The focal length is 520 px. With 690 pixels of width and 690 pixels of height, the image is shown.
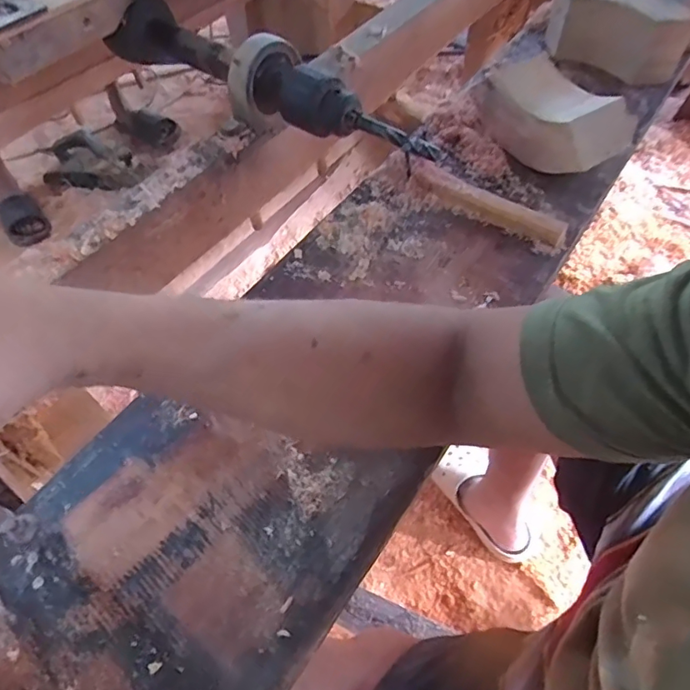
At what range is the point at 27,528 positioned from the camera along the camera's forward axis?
359 millimetres

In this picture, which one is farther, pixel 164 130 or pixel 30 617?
pixel 164 130

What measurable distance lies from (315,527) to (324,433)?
9.6cm

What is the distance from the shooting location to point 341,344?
0.305 meters

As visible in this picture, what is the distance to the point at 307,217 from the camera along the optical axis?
144.4cm

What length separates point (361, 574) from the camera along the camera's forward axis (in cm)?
35.7

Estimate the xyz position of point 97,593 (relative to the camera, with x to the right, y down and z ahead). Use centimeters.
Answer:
(-16.8, 16.9, 35.4)

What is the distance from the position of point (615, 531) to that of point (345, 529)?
1.089 ft

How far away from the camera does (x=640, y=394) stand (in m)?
0.246

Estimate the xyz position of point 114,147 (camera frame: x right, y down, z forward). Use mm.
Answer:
(-660, -567, 1496)

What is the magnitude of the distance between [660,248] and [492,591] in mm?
948

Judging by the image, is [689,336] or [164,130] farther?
[164,130]

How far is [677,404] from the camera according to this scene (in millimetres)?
239

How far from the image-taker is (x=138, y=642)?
33.7 centimetres

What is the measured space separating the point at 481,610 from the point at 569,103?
0.775m

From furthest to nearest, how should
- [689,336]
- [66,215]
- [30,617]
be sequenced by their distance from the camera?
[66,215]
[30,617]
[689,336]

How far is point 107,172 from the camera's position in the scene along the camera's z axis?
1545 millimetres

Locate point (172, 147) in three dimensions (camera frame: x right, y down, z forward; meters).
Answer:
(-0.536, -0.614, 1.628)

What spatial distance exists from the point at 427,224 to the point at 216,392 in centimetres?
32.9

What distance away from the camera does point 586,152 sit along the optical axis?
50.4 cm

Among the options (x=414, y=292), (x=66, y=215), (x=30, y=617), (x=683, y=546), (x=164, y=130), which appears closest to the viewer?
(x=683, y=546)

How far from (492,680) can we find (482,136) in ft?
1.877

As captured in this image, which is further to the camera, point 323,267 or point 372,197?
point 372,197
